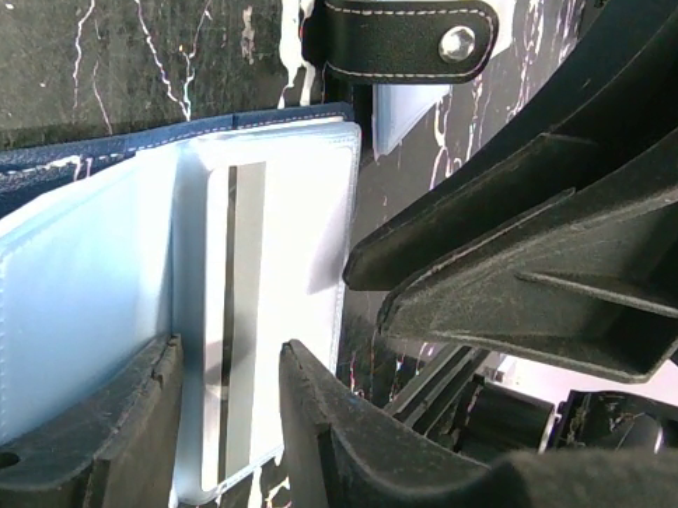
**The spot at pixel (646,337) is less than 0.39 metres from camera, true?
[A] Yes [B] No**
[A] Yes

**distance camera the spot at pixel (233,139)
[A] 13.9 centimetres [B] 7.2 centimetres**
[A] 13.9 centimetres

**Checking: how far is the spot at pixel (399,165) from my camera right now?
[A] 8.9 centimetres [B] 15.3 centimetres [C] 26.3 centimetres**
[C] 26.3 centimetres

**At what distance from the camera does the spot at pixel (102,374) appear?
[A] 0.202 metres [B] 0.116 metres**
[B] 0.116 metres

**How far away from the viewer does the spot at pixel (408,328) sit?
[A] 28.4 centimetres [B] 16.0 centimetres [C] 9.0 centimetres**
[B] 16.0 centimetres

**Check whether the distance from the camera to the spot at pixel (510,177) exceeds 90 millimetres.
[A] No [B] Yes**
[B] Yes

